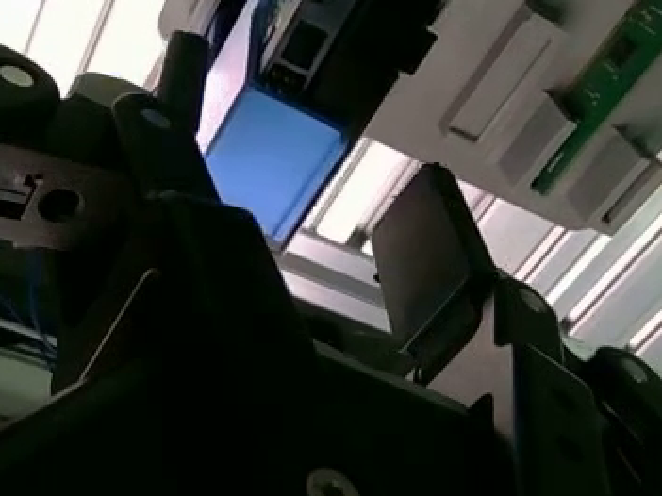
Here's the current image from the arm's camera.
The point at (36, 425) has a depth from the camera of 7 cm.
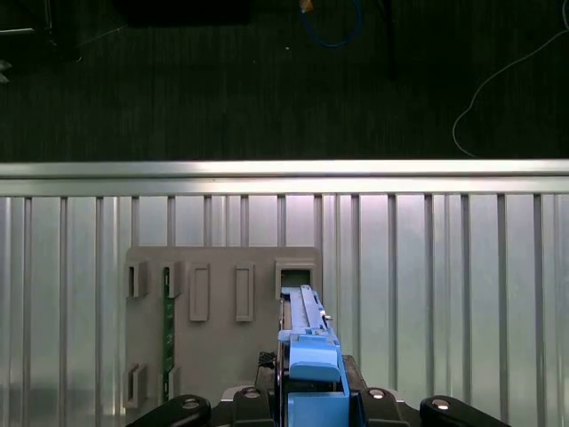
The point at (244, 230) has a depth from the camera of 38 cm.
